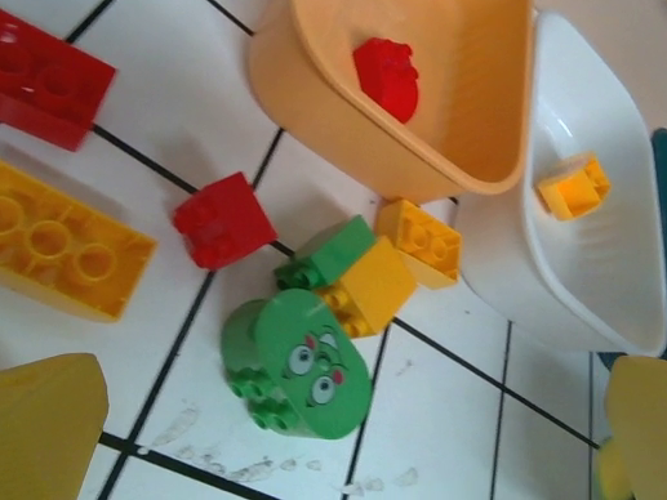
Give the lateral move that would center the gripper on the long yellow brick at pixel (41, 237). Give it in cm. left 10.2cm
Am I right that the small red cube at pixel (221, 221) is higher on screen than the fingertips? yes
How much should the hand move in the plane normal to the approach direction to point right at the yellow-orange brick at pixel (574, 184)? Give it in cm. right 16.6cm; down 9.0cm
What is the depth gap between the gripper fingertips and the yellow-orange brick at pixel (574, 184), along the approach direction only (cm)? 27.6cm
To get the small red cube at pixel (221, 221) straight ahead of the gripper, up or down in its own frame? down
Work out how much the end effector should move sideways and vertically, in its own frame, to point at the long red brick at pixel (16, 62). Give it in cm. left 11.8cm; up 3.6cm
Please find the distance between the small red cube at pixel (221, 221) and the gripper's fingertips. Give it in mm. 117mm
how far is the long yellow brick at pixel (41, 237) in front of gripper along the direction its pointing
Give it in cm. 7.3cm
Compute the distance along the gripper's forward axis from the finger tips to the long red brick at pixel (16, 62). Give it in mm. 108mm
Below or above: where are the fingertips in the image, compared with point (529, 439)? above
